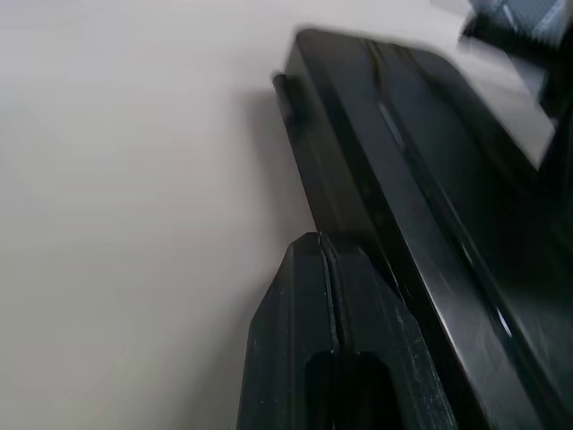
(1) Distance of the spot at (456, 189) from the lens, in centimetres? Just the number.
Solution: 9.9
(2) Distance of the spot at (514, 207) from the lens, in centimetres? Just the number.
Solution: 10.2
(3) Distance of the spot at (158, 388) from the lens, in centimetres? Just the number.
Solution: 7.5
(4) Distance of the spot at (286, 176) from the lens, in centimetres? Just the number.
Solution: 12.5
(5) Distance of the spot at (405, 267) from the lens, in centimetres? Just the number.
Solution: 8.1
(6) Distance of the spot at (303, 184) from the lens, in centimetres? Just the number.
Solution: 12.1
